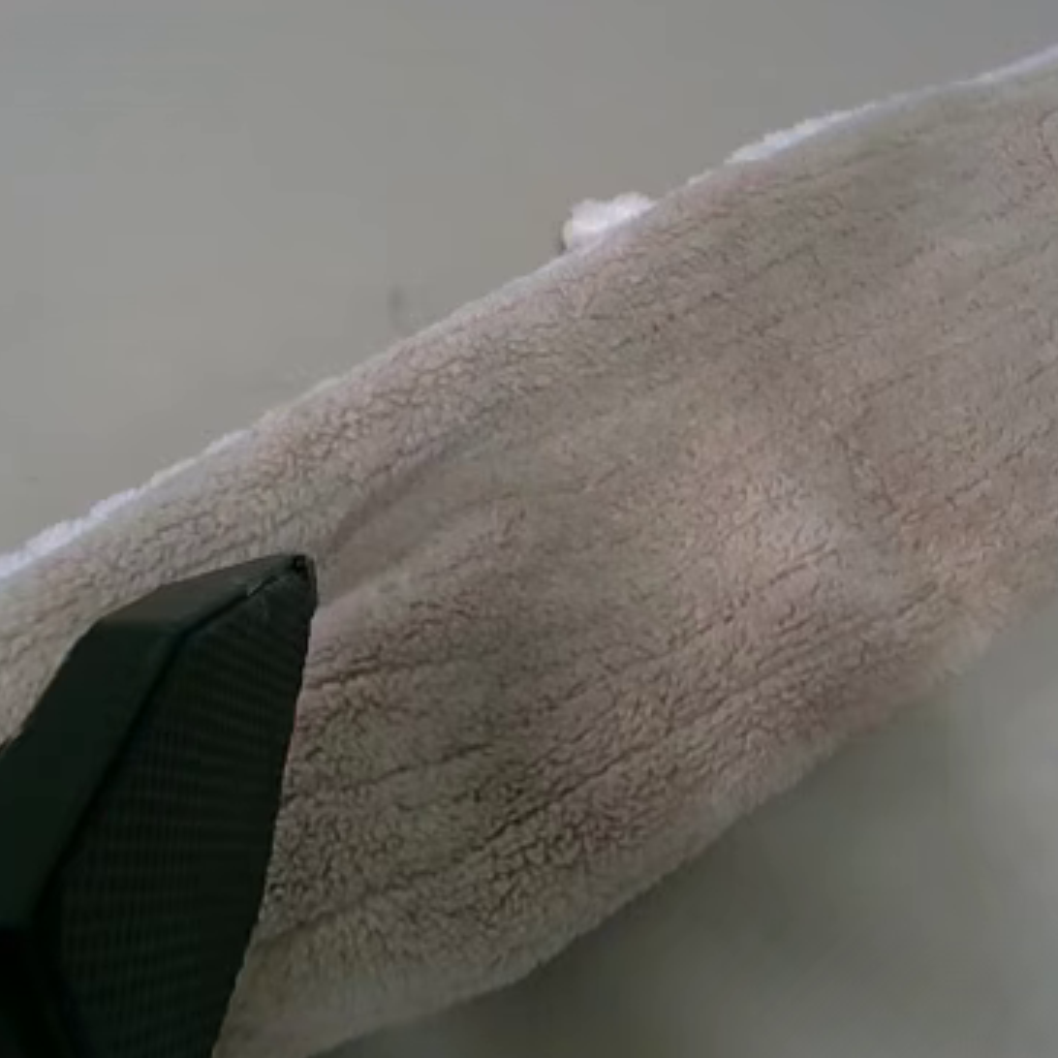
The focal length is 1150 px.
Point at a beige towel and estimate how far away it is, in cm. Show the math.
Pixel: (710, 486)
Edges: (436, 327), (702, 844)
Span in pixels = √((702 - 436)² + (844 - 327)²) = 581 px
Actual span ≈ 7.2 cm
Depth = focal length × actual span / span in pixels = 1150 × 7.2 / 581 = 14.3 cm
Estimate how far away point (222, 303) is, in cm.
20.9
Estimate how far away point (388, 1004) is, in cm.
11.2
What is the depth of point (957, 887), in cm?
13.2
